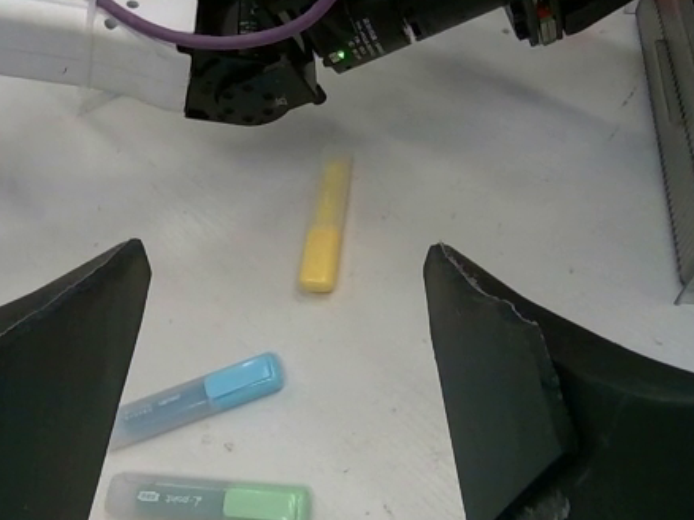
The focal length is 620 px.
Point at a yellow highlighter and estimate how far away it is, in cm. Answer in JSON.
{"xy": [325, 222], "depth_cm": 42.3}
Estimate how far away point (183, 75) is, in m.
0.358
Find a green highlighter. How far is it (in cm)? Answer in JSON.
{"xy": [209, 501], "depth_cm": 34.5}
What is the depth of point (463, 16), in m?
0.341
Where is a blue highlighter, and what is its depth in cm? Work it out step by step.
Position in the image: (202, 397)
Edge pixels: (186, 382), (199, 419)
Apparent span = √((199 - 186)² + (419 - 382)²) = 39 px
True span ≈ 2.4 cm
Distance from the camera = focal length · true span / apparent span = 620 · 2.4 / 39 = 38.2 cm
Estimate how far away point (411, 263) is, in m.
0.409
